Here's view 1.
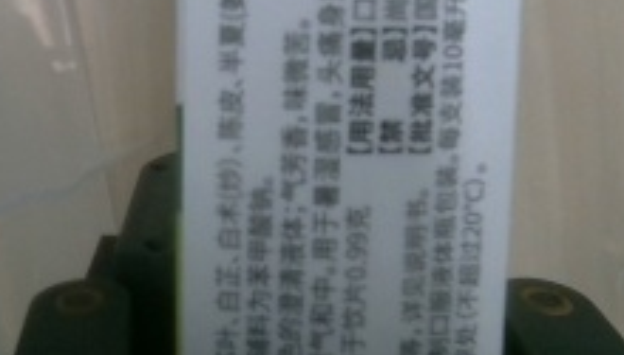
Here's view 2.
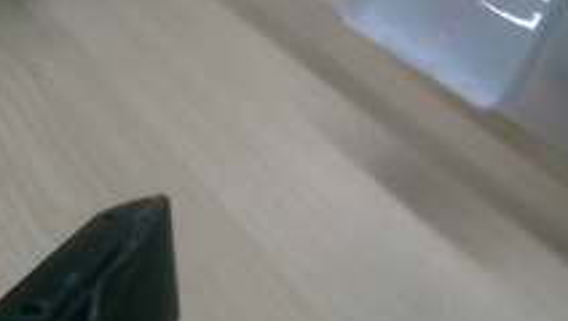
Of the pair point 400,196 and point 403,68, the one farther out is point 403,68.
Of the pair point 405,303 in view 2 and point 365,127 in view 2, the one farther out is point 365,127 in view 2.
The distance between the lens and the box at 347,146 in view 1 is 6.0 centimeters.
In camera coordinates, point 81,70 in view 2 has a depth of 29.7 centimeters.
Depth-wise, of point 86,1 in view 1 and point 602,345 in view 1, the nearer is point 602,345 in view 1.
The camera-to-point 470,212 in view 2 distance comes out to 20.4 centimeters.
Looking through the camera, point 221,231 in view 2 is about 22.3 centimeters away.
